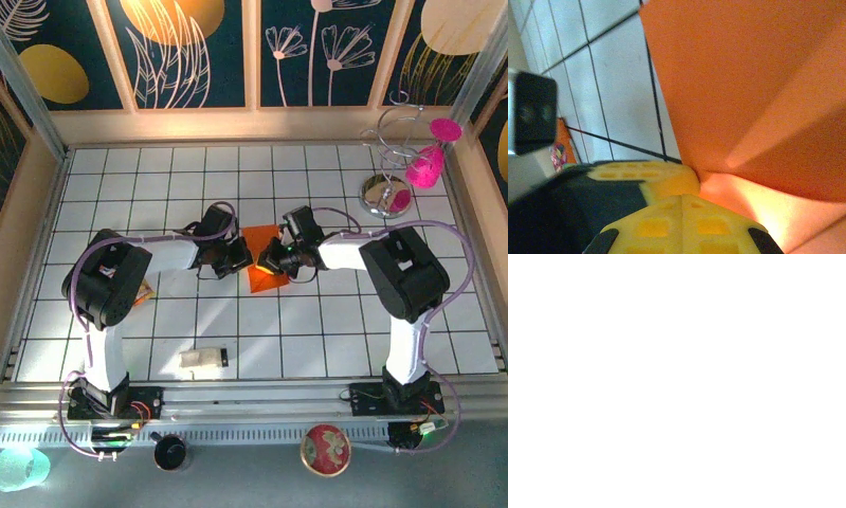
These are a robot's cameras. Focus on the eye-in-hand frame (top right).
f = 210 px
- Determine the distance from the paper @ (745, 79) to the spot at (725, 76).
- Close to 1.1 cm.
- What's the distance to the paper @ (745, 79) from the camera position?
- I'd estimate 9.0 cm.
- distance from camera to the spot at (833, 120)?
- I'd estimate 7.0 cm.
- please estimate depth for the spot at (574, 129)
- It's 32.6 cm away.
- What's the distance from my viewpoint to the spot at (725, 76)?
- Close to 9.8 cm.
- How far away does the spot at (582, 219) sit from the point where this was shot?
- It's roughly 10.2 cm from the lens.
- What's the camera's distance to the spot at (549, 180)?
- Approximately 11.4 cm.
